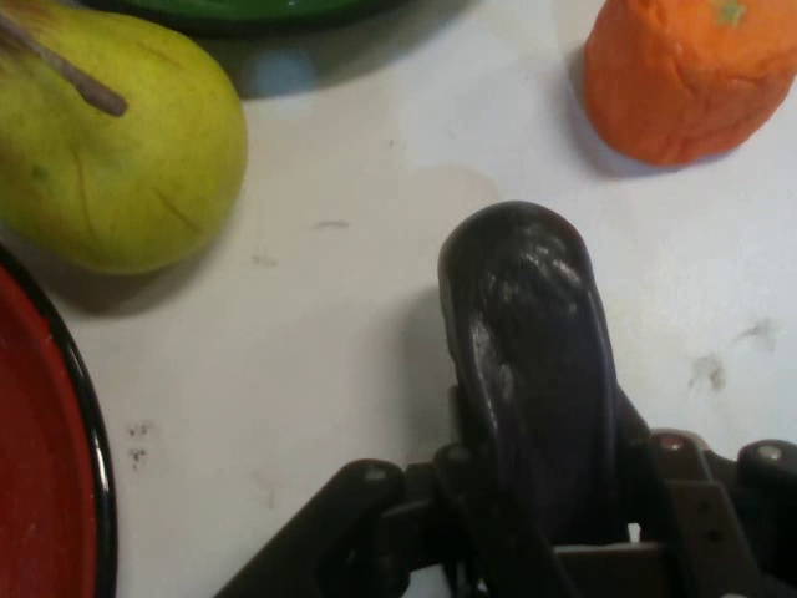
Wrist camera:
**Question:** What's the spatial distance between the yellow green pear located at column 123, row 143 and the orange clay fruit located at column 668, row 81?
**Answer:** around 0.150 metres

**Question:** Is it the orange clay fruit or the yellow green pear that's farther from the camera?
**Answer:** the orange clay fruit

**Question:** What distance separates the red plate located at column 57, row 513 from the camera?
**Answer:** around 0.223 metres

